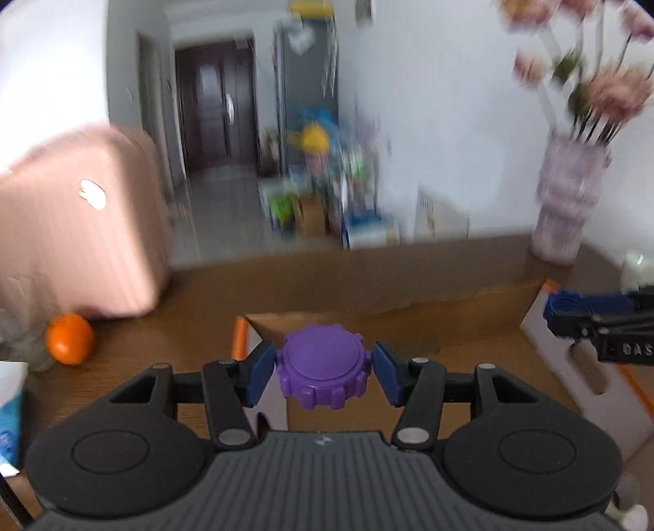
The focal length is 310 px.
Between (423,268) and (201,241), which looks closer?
(423,268)

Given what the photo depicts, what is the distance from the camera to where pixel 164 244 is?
36.5cm

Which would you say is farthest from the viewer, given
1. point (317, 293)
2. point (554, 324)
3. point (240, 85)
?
point (240, 85)

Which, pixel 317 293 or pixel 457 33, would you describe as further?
pixel 457 33

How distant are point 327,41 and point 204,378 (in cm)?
290.4

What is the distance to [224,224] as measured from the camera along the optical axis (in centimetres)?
257.3

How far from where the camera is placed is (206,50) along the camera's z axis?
10.192ft

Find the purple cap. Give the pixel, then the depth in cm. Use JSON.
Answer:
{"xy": [323, 368], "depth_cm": 12.9}

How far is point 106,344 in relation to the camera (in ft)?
0.96

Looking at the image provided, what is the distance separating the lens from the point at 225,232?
2410 mm

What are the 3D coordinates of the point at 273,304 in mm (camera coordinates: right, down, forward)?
(-63, 38, 371)

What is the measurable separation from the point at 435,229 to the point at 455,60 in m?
0.74

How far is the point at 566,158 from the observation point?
1.181 feet

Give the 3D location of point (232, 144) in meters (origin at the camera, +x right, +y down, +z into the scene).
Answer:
(-1.314, -1.829, 3.930)

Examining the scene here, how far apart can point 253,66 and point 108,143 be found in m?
4.23

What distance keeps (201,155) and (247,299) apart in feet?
13.97

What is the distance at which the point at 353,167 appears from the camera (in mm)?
1723

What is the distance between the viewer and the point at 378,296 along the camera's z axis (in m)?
0.38
